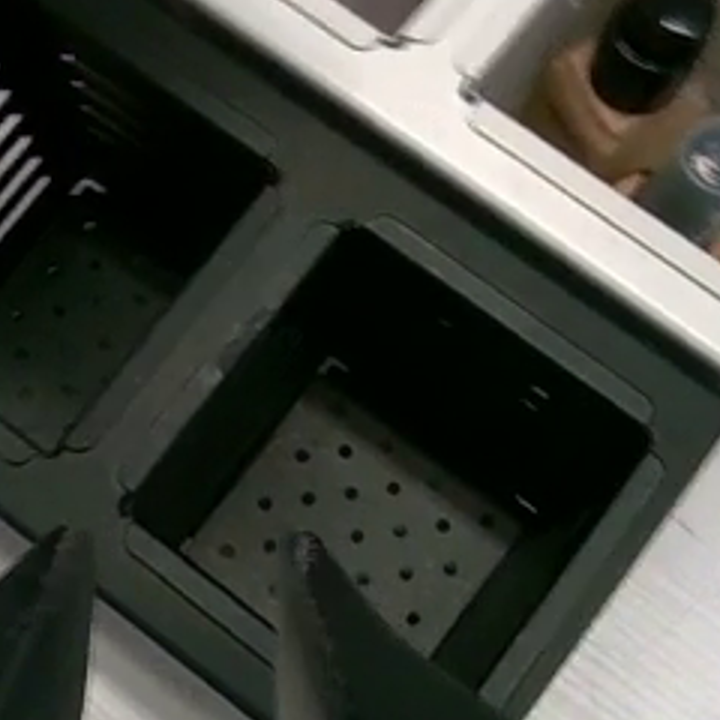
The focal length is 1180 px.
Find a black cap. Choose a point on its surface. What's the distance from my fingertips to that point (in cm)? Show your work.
Where the fingertips would meet: pixel (182, 560), depth ≈ 14.9 cm
Black cap: pixel (661, 28), depth ≈ 25.5 cm
Forward = object depth − fingertip depth = 25.5 − 14.9 = 10.6 cm
Right of the fingertips ≈ 10.0 cm
Down from the fingertips ≈ -10.4 cm
Straight-line distance = √(forward² + right² + down²) = √(10.6² + 10.0² + (-10.4)²) = 17.9 cm
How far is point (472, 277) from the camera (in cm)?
23.6
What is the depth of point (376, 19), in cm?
29.3
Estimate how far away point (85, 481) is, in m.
0.229
